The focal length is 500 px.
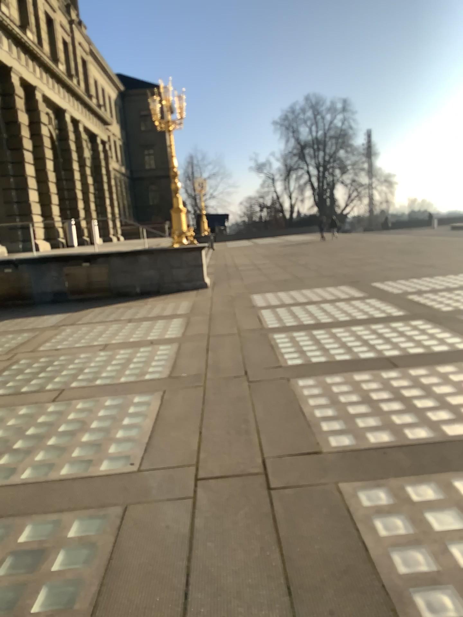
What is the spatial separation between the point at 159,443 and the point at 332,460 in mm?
1291

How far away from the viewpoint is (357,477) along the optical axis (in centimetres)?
299

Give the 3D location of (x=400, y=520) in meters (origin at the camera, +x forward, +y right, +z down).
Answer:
(2.52, 0.85, 1.10)

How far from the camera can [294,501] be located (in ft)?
9.14

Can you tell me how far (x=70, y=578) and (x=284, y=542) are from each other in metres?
1.02

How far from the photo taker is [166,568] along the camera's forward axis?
2.34 m

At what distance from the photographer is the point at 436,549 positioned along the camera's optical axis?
7.54 ft

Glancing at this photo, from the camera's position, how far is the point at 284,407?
4223 mm

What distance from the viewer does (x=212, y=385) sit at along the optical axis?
4945mm

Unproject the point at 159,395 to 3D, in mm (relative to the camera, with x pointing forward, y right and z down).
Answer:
(4816, -682, 895)

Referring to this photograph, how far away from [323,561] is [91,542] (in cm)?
117

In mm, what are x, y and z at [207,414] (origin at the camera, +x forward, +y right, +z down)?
(4227, -194, 947)

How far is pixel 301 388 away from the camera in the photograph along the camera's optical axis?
462 centimetres

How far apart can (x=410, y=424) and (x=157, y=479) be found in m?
1.83

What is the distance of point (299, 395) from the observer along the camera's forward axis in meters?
4.45

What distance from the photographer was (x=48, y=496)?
3.05 m
